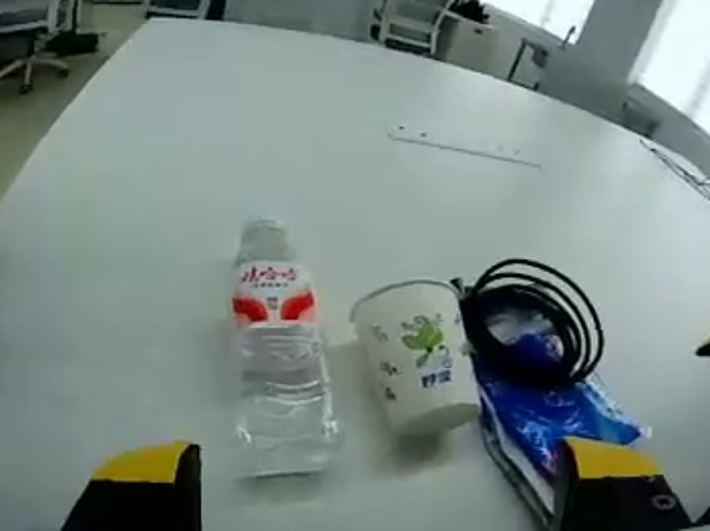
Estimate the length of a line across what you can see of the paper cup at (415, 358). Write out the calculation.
Actual size ≈ 5.6 cm
Edge pixels: (371, 373), (465, 342)
Size in pixels = √((465 − 371)² + (373 − 342)²) = 99 px
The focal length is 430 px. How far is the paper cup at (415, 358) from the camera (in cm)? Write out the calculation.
Depth = focal length × actual size / size in pixels = 430 × 5.6 / 99 = 24.3 cm
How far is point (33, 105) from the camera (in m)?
1.698
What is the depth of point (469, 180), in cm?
54.6
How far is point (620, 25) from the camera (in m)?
2.391
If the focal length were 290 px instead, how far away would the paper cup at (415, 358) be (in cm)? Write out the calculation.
Depth = focal length × actual size / size in pixels = 290 × 5.6 / 99 = 16.4 cm
